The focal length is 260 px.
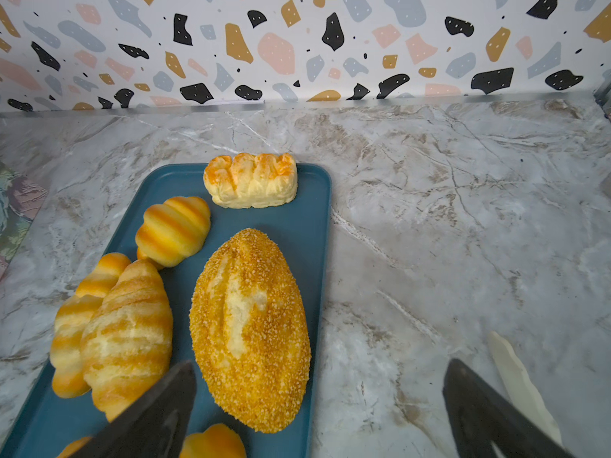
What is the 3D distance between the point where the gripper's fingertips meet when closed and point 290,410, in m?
0.136

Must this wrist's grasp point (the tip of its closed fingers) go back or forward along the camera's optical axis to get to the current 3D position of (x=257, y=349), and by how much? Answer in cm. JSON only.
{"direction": "forward", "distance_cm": 10.5}

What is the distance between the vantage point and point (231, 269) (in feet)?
0.752

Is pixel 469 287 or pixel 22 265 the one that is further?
pixel 22 265

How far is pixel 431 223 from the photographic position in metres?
0.286

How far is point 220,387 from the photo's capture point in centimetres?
20.2

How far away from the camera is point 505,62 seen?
0.350 meters

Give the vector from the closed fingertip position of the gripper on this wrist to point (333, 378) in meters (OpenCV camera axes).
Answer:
(0.020, 0.076, 0.137)

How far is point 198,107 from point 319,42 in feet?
0.792

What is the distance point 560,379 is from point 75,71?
0.766 metres

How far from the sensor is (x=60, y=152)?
459mm

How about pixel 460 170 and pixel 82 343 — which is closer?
pixel 82 343

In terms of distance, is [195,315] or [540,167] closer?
[195,315]

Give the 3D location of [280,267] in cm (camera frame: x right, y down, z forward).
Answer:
(-2.3, 3.4, 24.8)

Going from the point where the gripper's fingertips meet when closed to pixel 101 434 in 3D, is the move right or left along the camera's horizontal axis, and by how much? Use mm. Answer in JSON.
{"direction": "left", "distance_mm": 57}

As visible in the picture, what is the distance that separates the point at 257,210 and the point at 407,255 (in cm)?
18.7

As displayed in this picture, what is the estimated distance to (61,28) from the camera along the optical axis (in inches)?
16.23

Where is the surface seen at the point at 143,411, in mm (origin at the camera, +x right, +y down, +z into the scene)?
(-45, 47, 74)

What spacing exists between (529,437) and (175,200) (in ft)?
1.073

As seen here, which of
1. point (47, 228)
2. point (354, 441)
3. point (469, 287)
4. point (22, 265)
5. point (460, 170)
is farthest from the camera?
point (47, 228)

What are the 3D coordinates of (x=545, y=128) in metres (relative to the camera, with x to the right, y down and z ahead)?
(0.319, -0.124, 0.320)

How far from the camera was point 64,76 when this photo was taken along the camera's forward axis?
1.581ft

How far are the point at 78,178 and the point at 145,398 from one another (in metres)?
0.475

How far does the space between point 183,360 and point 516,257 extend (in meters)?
0.347

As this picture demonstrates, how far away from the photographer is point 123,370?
0.215m

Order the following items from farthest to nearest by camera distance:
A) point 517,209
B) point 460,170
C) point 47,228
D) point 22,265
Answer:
1. point 47,228
2. point 22,265
3. point 460,170
4. point 517,209

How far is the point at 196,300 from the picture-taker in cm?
22.6
